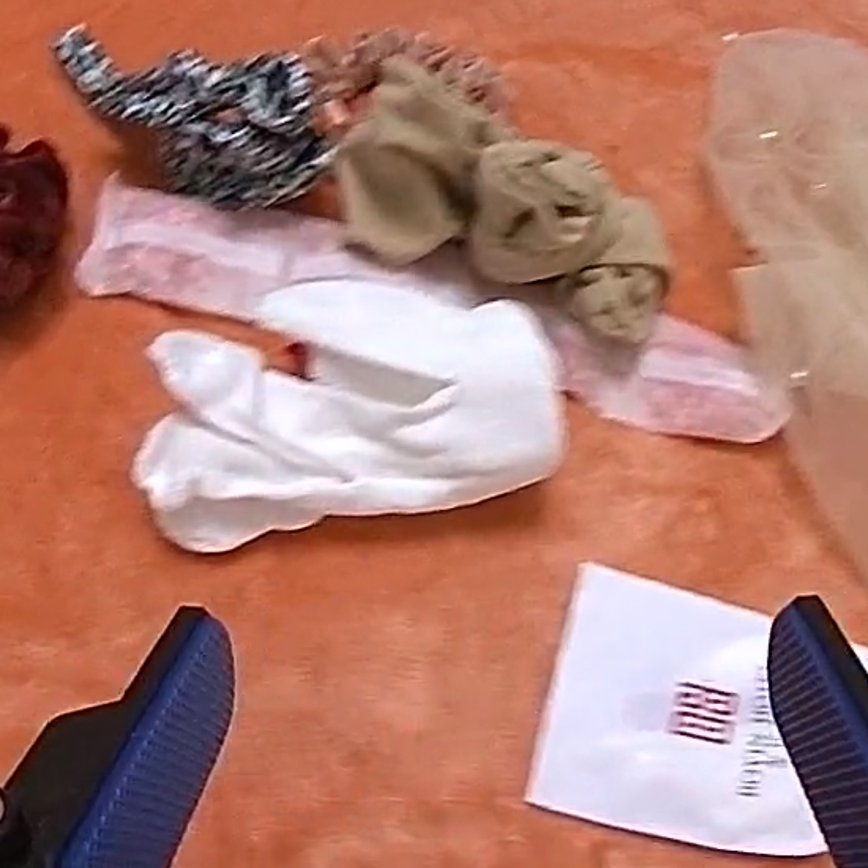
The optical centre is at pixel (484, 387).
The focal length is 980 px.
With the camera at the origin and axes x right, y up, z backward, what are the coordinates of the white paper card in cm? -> [4.3, -9.7, -23.3]
